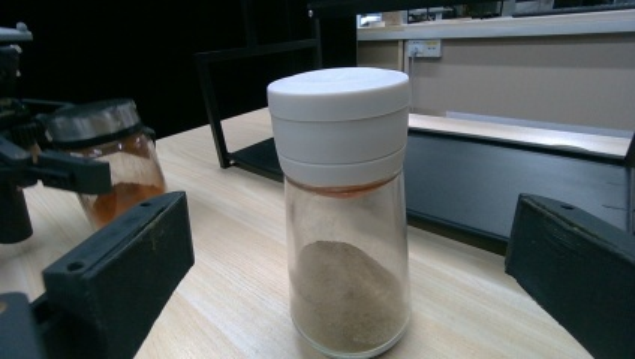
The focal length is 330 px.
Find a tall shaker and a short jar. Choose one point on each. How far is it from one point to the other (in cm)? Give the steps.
Tall shaker: pixel (340, 208), depth ≈ 13.6 cm
Short jar: pixel (113, 160), depth ≈ 24.0 cm
Gap in the image plane ≈ 16.3 cm
Depth gap = 24.0 - 13.6 = 10.4 cm
Straight-line distance = sqrt(gap in the image plane^2 + depth gap^2) = sqrt(16.3^2 + 10.4^2) = 19.3 cm
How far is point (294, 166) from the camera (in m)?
0.131
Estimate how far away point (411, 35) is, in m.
1.588
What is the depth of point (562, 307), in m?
0.075
